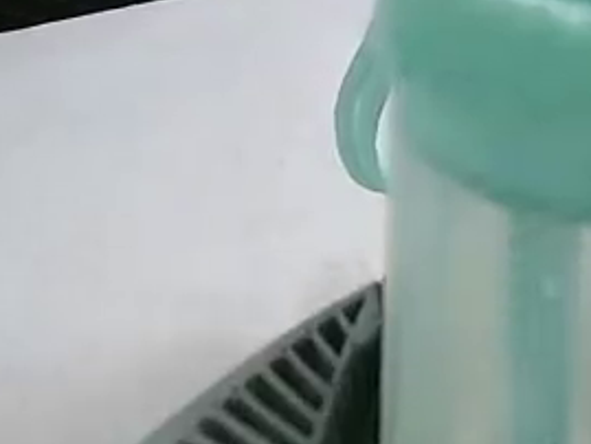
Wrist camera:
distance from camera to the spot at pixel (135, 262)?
The depth is 35.2 cm.
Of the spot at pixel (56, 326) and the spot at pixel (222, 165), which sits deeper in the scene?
That's the spot at pixel (222, 165).
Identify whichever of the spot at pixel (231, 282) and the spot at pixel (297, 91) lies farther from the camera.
The spot at pixel (297, 91), it's more distant.
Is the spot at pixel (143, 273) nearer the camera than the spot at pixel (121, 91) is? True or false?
true
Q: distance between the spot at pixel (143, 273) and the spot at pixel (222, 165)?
It comes to 5.9 cm.
